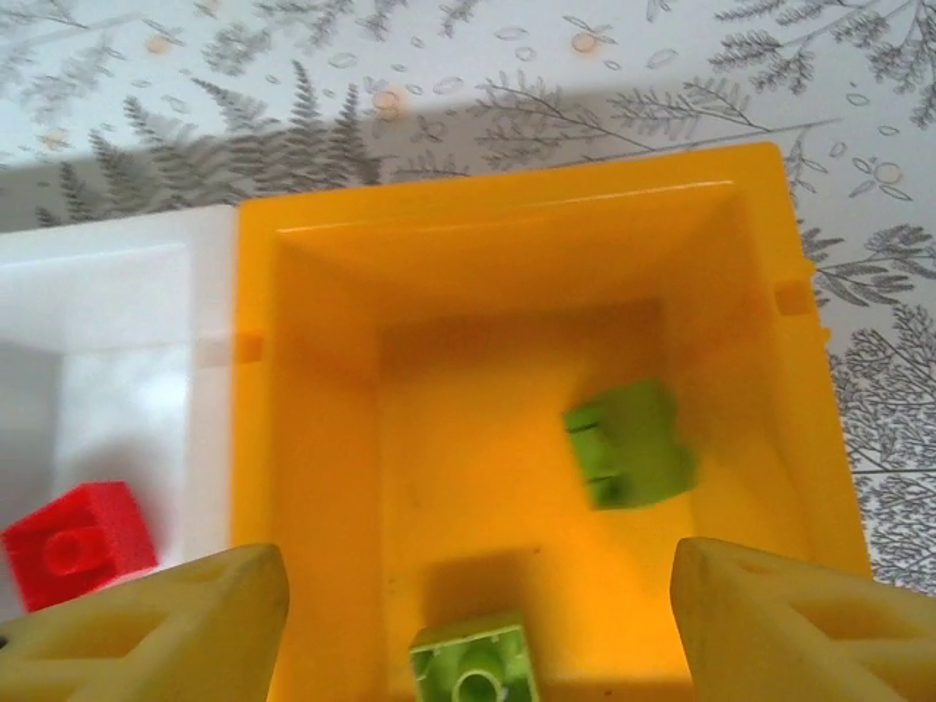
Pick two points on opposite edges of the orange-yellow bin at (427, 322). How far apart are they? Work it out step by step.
Physical size ≈ 11.9 cm
Edge pixels: (235, 475), (835, 409)
Size in the image = √((835 − 235)² + (475 − 409)²) = 604 px
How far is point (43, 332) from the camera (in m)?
0.179
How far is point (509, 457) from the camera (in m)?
0.185
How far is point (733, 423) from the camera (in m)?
0.135
